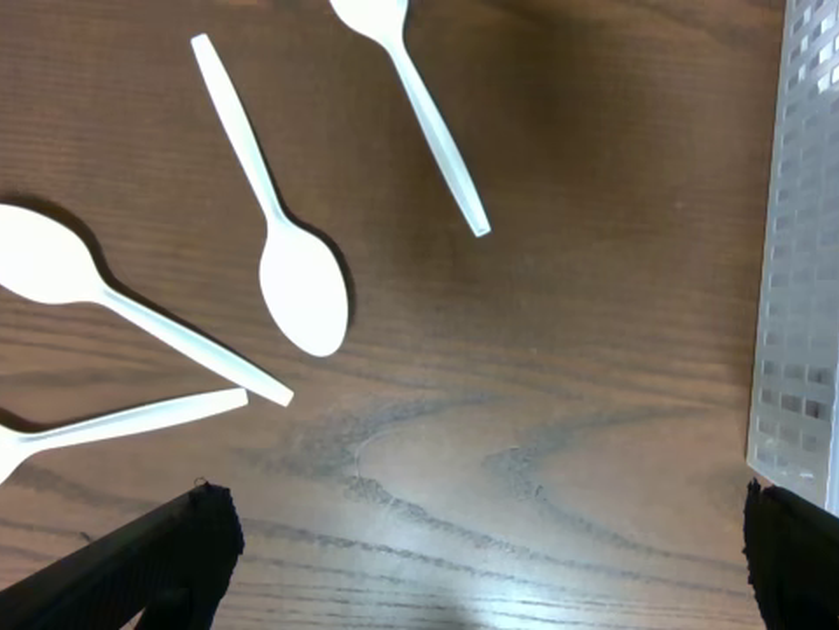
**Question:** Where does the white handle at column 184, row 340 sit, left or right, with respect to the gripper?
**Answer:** left

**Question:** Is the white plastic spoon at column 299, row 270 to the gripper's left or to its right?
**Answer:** left

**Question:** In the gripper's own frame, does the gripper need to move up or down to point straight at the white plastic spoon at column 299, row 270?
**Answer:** down

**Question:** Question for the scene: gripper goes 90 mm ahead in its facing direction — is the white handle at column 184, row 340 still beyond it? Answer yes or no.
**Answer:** yes

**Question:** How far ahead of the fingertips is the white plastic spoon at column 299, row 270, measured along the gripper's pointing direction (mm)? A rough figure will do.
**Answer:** 186

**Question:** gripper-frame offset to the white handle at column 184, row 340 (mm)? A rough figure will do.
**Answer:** 147 left; 59 down; 170 forward

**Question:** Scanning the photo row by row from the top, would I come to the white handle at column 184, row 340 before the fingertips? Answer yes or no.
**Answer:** yes

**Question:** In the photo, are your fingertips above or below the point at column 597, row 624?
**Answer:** above

